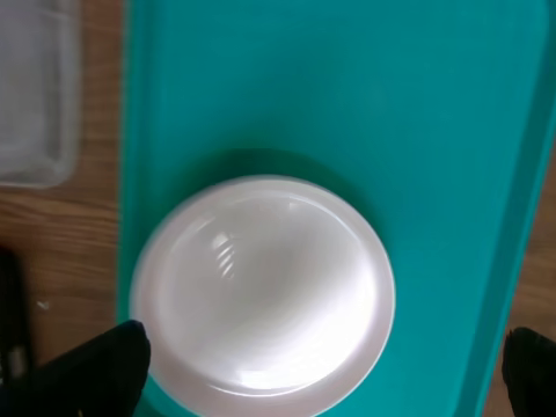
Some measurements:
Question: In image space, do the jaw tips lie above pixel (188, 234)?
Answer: no

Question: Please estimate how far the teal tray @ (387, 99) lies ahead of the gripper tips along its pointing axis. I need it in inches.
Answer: 8.4

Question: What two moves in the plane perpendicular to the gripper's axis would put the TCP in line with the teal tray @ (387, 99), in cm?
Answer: 4.4 to the right and 2.3 up

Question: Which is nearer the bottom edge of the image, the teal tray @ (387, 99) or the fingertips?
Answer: the fingertips

